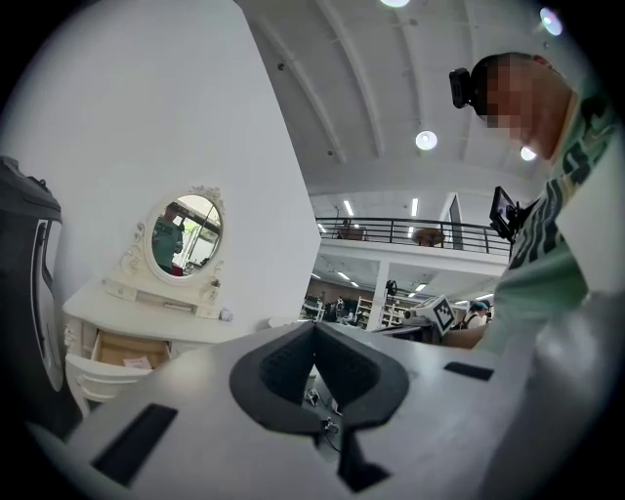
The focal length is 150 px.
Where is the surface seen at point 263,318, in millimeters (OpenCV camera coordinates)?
(-520, 725, 1436)

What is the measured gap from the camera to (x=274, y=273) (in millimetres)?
1553

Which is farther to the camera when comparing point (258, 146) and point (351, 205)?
point (351, 205)

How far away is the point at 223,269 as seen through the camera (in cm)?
103.2

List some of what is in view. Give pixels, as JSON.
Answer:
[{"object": "open drawer", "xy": [109, 358]}]

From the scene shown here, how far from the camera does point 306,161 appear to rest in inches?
202.08

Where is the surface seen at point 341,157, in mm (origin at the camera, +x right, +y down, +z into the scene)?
(1042, -3345, 4725)

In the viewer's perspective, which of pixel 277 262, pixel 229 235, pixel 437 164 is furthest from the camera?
pixel 437 164

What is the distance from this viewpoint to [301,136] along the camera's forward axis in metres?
4.35

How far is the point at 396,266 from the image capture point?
3.66 meters

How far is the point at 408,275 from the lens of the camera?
13.842ft

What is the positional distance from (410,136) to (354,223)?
3.44 m

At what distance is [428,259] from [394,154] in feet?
11.88

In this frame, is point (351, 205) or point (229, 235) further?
point (351, 205)

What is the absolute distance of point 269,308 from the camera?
4.948 feet

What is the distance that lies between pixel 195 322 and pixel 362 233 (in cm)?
434.9

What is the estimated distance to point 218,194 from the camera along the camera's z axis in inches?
36.47

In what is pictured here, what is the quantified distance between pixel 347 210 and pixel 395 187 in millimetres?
2223
